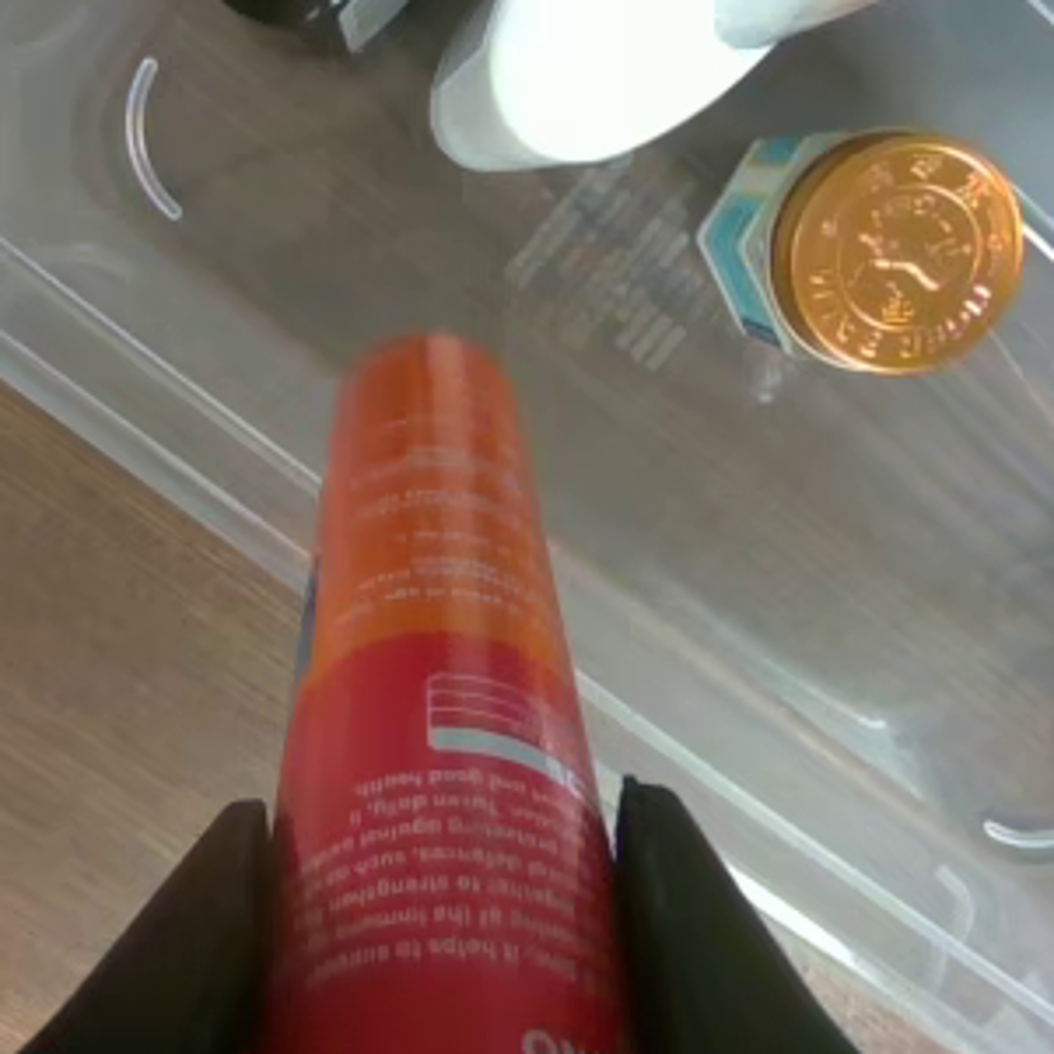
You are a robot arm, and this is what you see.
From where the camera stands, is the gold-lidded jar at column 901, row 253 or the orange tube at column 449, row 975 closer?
orange tube
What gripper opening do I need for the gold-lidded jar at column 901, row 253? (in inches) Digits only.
1.6
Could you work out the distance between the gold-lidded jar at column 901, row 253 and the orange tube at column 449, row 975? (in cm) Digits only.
15.6
